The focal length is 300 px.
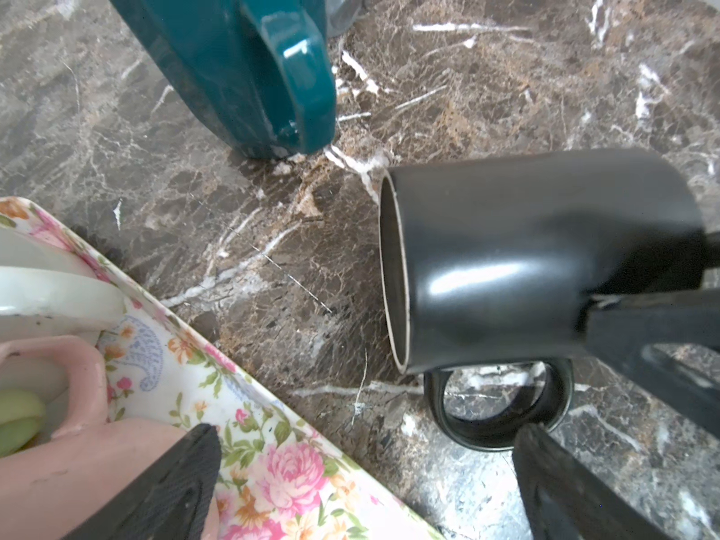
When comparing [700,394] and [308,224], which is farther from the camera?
[308,224]

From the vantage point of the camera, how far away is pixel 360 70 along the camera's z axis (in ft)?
0.678

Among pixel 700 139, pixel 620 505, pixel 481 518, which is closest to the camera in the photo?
pixel 620 505

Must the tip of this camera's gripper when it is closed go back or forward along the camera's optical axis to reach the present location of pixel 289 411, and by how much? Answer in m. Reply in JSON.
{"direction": "forward", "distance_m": 0.042}

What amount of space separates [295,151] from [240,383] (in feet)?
0.404

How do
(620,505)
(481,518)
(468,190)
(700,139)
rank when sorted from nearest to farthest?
(620,505) < (468,190) < (481,518) < (700,139)

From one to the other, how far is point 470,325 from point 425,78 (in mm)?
177

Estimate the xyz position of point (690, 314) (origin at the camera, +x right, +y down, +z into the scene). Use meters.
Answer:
(0.081, 0.010, 0.072)

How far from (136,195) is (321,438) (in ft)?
0.550

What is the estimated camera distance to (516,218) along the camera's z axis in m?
0.092

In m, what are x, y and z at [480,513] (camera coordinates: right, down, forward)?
(0.058, 0.108, 0.142)

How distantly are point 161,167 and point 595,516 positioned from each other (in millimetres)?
237

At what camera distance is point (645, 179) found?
0.095 m

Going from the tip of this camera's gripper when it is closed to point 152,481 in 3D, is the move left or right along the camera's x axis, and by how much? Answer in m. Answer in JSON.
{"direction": "left", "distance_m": 0.051}

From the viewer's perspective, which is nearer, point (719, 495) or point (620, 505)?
point (620, 505)

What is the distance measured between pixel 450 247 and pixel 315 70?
0.211 ft

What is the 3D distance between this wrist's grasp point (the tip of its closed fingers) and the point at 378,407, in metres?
0.061

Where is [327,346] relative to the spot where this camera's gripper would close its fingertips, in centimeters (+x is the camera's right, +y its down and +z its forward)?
(-2.0, -1.2, 6.6)

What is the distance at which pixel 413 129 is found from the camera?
0.195 m

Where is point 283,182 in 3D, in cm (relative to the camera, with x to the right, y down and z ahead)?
(-4.6, -5.0, 18.5)

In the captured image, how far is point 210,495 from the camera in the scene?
9.0 cm

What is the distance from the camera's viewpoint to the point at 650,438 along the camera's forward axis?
150 mm

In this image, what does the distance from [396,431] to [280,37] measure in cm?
15.7

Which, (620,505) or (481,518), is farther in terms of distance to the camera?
(481,518)

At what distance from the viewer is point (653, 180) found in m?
0.095

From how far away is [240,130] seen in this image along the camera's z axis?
0.497 ft

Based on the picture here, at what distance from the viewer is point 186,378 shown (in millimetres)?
154
